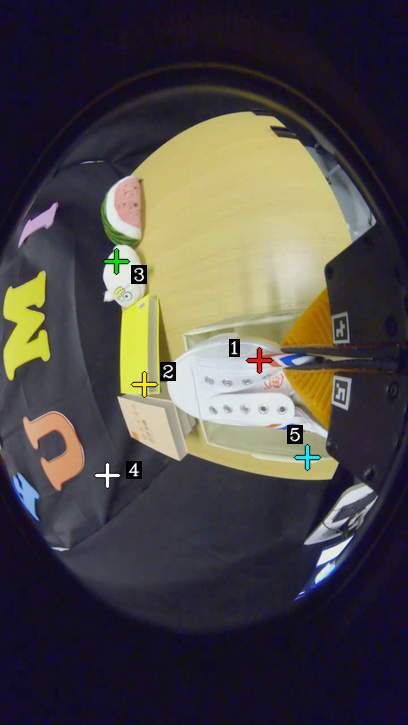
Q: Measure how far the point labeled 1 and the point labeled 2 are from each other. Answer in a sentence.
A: The 3D distance between the point labeled 1 and the point labeled 2 comes to 36.7 centimeters.
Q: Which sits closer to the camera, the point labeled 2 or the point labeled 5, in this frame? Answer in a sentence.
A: The nearer to the camera, of the point labeled 2 and the point labeled 5, is the point labeled 5.
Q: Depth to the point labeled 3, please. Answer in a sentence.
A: The camera is separated from the point labeled 3 by 39.6 centimeters.
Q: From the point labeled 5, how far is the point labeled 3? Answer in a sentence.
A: The actual distance between the point labeled 5 and the point labeled 3 is close to 64.6 centimeters.
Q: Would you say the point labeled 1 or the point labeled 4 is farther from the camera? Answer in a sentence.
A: Seen from the camera, of the point labeled 1 and the point labeled 4 the further one is the point labeled 4.
